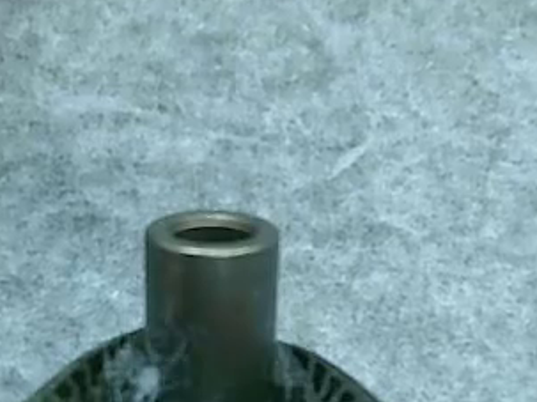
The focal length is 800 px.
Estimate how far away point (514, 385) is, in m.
0.167
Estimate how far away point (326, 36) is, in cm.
18.7
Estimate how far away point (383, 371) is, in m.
0.168
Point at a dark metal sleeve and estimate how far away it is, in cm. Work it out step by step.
Position in the image: (210, 259)
Opposite edges: (146, 347), (277, 347)
Size in pixels = 277 - 146 = 131 px
Actual size ~ 1.8 cm
Depth = focal length * actual size / size in pixels = 800 * 1.8 / 131 = 11.0 cm
